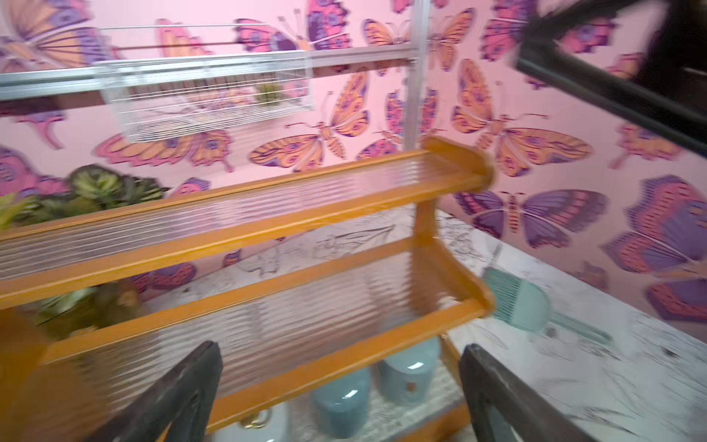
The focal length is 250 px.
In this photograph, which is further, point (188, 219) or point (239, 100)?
point (239, 100)

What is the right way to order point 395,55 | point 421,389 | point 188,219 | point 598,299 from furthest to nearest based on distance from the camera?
point 395,55 > point 598,299 > point 421,389 > point 188,219

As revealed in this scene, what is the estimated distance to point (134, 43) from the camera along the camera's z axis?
0.406 meters

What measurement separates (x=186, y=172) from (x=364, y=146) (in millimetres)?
474

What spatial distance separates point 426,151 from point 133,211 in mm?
319

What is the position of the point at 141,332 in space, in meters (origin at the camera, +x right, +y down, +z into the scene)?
(-0.229, 0.125, 0.283)

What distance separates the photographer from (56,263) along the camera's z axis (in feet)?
0.582

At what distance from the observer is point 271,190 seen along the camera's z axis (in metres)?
0.253

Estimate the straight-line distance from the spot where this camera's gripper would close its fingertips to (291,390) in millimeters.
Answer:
165

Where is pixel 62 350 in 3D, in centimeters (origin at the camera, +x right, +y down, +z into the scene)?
(-30.6, 13.7, 26.9)

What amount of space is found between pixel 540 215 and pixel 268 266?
0.653 m

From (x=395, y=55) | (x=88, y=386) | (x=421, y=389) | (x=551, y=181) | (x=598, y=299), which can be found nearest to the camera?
(x=88, y=386)

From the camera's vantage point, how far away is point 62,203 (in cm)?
39.5

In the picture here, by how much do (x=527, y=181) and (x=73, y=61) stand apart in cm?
88.2

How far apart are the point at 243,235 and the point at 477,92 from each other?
66.7 centimetres

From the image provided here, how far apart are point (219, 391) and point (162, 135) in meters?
0.443

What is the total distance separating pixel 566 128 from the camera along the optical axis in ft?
1.612

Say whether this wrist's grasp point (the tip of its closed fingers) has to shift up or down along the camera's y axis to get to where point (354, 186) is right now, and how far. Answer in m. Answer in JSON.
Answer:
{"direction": "up", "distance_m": 0.079}

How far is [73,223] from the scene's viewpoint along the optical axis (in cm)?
21.5

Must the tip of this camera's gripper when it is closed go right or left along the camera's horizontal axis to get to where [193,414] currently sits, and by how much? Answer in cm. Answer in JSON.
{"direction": "left", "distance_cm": 4.8}

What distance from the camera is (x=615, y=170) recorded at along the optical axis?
45.0cm

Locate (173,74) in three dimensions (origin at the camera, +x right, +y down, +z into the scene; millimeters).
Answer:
(-285, -227, 420)

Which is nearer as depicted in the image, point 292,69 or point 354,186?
point 354,186

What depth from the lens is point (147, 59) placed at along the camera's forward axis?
42.0 centimetres

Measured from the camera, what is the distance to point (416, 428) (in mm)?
324

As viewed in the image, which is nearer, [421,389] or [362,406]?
[362,406]

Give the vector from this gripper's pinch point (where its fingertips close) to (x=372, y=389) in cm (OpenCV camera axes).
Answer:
(4.4, 18.8, 26.9)
